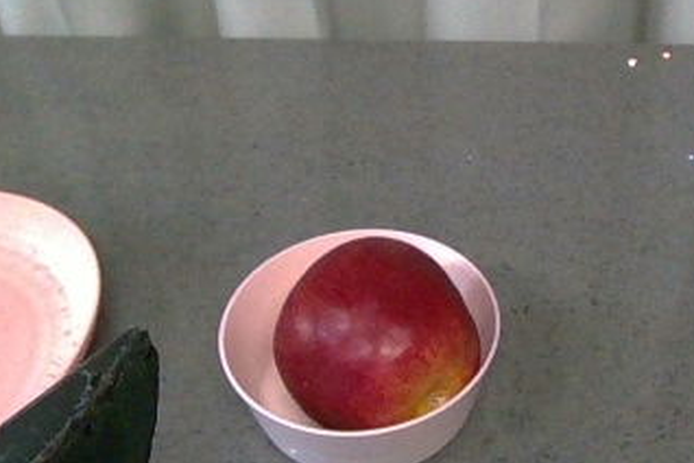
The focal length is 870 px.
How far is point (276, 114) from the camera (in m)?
0.626
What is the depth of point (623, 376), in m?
0.412
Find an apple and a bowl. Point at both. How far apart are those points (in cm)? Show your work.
Apple: pixel (374, 343), depth ≈ 34.5 cm
Bowl: pixel (369, 453), depth ≈ 35.2 cm
Offset across the image ≈ 4.6 cm
Depth offset = 35.2 - 34.5 = 0.7 cm
Straight-line distance = √(offset across the image² + depth offset²) = √(4.6² + 0.7²) = 4.7 cm
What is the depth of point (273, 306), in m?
0.421
